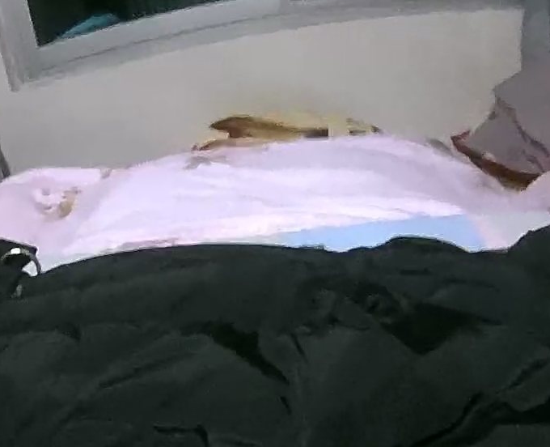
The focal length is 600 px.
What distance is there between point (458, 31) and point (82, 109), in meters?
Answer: 1.133 meters
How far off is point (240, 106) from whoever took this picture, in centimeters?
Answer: 175.2 centimeters
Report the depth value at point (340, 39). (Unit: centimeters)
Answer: 168.6 centimeters
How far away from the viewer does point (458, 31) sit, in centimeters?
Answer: 165.4 centimeters
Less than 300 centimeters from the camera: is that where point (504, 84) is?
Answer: Yes
